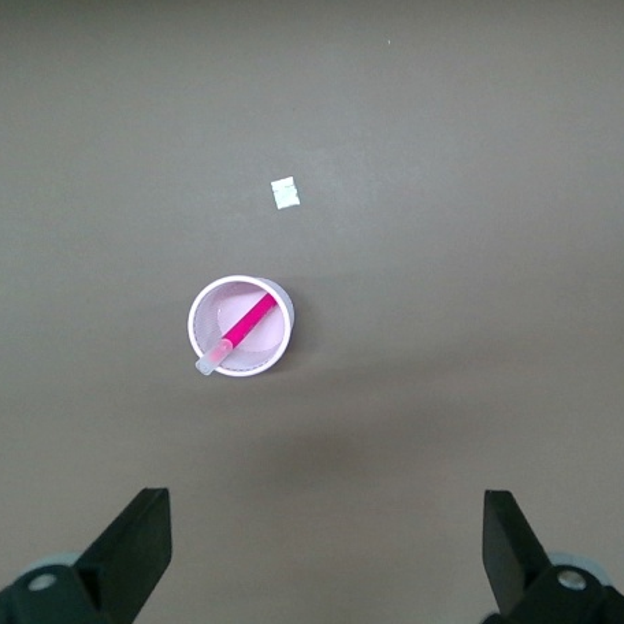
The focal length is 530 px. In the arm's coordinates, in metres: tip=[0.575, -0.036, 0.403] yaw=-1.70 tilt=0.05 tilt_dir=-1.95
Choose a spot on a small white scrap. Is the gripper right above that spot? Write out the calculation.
Small white scrap: at (283, 186)
Going straight down, the gripper lands at: (335, 321)
Error right in the picture ≈ -0.049 m
Error up in the picture ≈ 0.144 m
Picture right, in the arm's axes = (cos(yaw), sin(yaw)) = (cos(-1.70), sin(-1.70)) = (-0.129, -0.992)
Picture up, in the arm's axes = (-sin(yaw), cos(yaw)) = (0.992, -0.129)
Move = error right * picture right + error up * picture up = -0.049 * (-0.129, -0.992) + 0.144 * (0.992, -0.129) = (0.149, 0.030) m
Target = tip + move = (0.575, -0.036) + (0.149, 0.030) = (0.724, -0.006) m
Distance to move = sqrt(0.149^2 + 0.030^2) = 0.152 m
Lined up (within 0.02 m)? 0.152 >= 0.02, so no
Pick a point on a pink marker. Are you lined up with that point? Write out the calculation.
Pink marker: at (244, 326)
Going straight down, the gripper lands at: (335, 321)
Error right in the picture ≈ -0.083 m
Error up in the picture ≈ 0.008 m
Picture right, in the arm's axes = (cos(yaw), sin(yaw)) = (cos(-1.70), sin(-1.70)) = (-0.129, -0.992)
Picture up, in the arm's axes = (-sin(yaw), cos(yaw)) = (0.992, -0.129)
Move = error right * picture right + error up * picture up = -0.083 * (-0.129, -0.992) + 0.008 * (0.992, -0.129) = (0.019, 0.081) m
Target = tip + move = (0.575, -0.036) + (0.019, 0.081) = (0.594, 0.045) m
Distance to move = sqrt(0.019^2 + 0.081^2) = 0.083 m
Lined up (within 0.02 m)? 0.083 >= 0.02, so no
